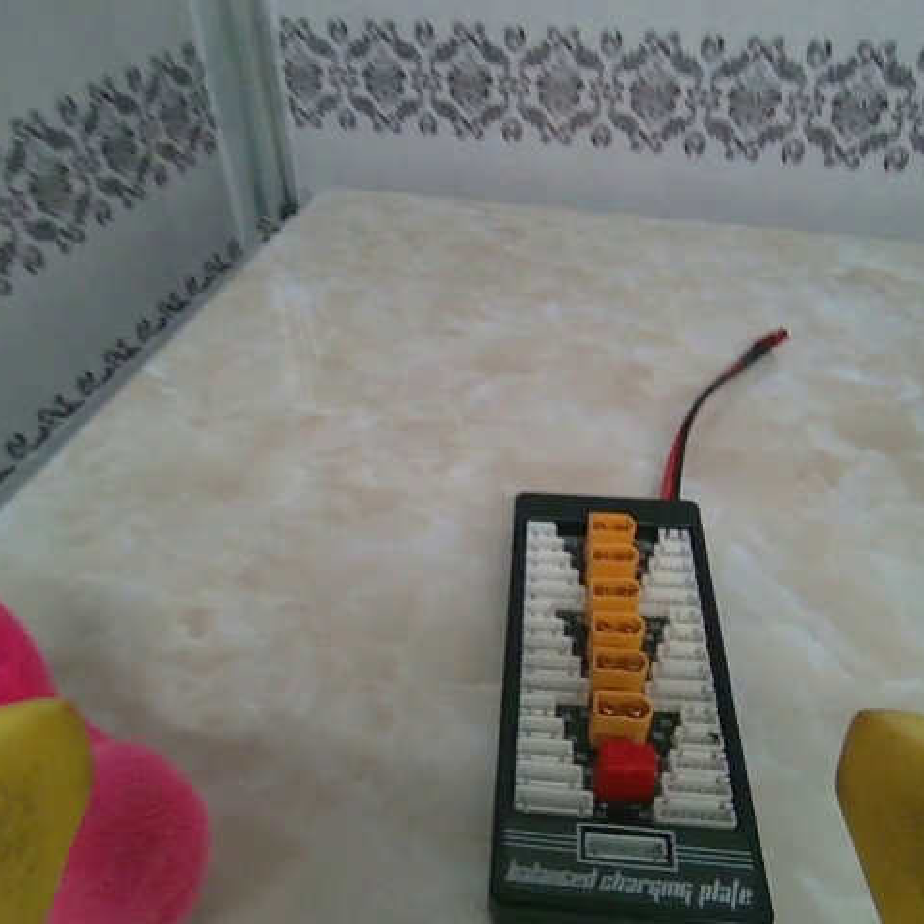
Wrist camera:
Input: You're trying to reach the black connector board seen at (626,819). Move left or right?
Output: right
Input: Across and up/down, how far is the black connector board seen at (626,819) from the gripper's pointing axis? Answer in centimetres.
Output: right: 4.0 centimetres, down: 9.8 centimetres
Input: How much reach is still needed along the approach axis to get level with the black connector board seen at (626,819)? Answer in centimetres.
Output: 6.7 centimetres
